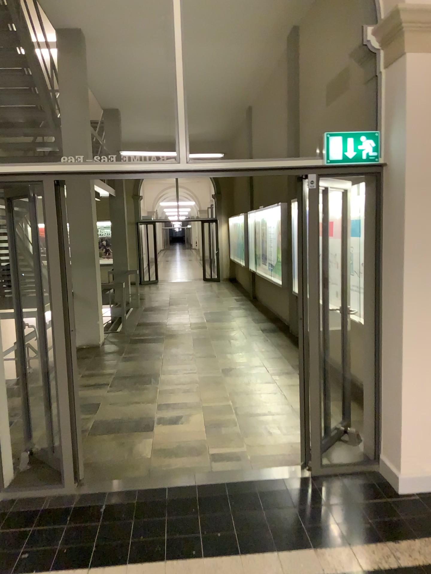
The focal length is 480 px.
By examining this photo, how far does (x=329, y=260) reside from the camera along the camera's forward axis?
3461 mm

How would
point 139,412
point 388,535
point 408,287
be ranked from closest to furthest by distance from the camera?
1. point 388,535
2. point 408,287
3. point 139,412

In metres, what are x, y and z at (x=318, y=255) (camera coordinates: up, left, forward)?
(0.19, -0.77, 3.51)

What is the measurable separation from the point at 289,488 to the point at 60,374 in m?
1.72

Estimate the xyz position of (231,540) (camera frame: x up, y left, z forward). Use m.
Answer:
(-1.46, -0.09, 2.67)

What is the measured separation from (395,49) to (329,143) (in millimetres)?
643

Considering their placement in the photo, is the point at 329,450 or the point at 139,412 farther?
the point at 139,412

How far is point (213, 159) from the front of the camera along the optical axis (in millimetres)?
3098

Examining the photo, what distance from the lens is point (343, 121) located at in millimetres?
3797

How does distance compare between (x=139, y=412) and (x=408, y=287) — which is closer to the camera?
(x=408, y=287)

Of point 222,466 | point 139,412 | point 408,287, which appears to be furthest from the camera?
point 139,412

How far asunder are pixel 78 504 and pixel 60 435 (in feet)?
1.68

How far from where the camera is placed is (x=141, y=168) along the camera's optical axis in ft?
9.96

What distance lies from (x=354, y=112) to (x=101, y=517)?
331 centimetres

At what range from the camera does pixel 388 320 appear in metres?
3.13

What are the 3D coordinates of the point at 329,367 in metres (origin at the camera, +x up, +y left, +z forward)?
(-0.69, -0.91, 3.75)

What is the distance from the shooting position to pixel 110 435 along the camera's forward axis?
4129 millimetres

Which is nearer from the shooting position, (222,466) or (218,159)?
(218,159)

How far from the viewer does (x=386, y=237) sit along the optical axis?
3.12 metres

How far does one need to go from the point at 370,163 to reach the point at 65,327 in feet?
7.44

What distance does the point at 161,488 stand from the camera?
3.24 meters

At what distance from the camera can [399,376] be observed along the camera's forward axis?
3051mm

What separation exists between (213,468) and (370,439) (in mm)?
1240
